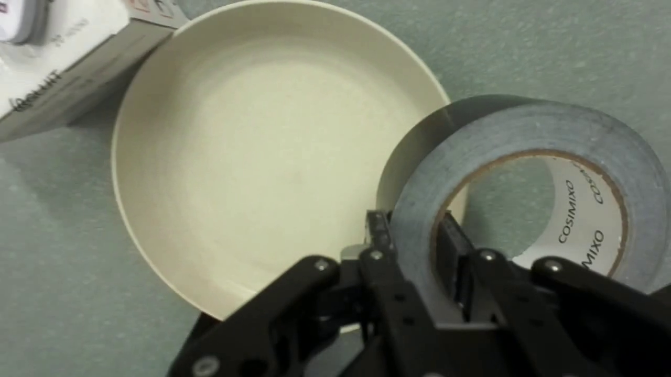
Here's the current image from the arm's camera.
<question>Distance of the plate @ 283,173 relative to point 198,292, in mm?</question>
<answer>122 millimetres</answer>
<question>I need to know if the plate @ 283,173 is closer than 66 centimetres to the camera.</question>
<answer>yes</answer>
